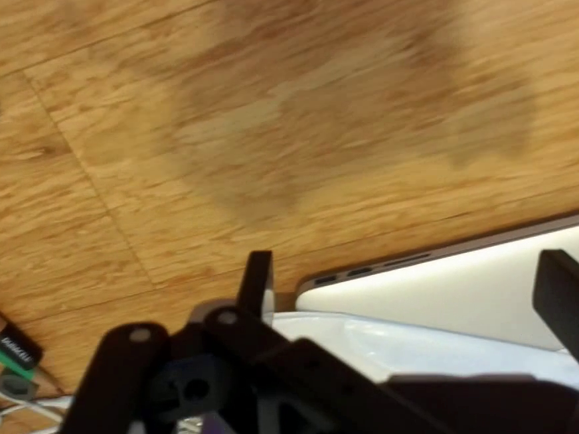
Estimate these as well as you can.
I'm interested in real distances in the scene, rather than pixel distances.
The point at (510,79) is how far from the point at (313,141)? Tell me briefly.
Somewhere around 9.5 centimeters.
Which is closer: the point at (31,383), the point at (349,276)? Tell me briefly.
Pretty sure it's the point at (349,276).
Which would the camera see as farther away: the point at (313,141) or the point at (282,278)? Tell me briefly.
The point at (282,278) lies farther out.
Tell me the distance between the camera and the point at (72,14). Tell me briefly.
Depth: 21.6 centimeters.
